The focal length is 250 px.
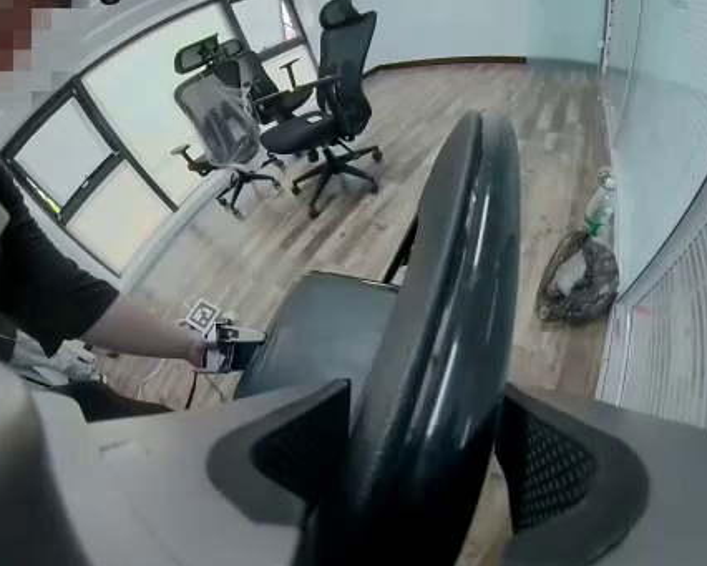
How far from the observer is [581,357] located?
1.885 ft

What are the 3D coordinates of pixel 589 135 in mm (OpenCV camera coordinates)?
(1543, -1014, 1033)

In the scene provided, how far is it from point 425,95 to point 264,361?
2920 millimetres

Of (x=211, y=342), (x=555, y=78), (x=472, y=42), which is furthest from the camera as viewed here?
(x=472, y=42)

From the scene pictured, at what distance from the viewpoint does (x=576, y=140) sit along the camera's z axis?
3.469 feet

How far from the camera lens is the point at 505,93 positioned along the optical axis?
5.637ft

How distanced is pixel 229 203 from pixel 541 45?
13.025ft

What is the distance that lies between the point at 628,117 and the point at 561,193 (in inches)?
24.84

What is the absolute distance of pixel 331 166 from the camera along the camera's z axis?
5.261ft

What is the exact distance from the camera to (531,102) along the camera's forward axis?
148.9 cm

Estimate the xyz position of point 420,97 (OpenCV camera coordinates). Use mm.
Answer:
(629, -2027, 2246)

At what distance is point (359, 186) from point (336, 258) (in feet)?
1.942

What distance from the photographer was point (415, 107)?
211.3cm

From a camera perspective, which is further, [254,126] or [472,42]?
[472,42]

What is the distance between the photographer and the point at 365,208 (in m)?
1.422

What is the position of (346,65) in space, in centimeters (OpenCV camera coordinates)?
(-12.1, -128.8, 122.9)

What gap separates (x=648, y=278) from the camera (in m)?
0.411

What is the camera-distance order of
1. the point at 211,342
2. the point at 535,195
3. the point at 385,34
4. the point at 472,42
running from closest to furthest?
the point at 211,342 < the point at 535,195 < the point at 472,42 < the point at 385,34

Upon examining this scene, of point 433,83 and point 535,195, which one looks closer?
point 535,195

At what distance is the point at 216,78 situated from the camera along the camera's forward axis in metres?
1.423

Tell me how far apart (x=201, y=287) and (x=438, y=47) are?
4.278m

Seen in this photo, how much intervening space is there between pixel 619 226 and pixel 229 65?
2.601 m

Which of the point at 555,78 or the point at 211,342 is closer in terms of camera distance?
the point at 211,342
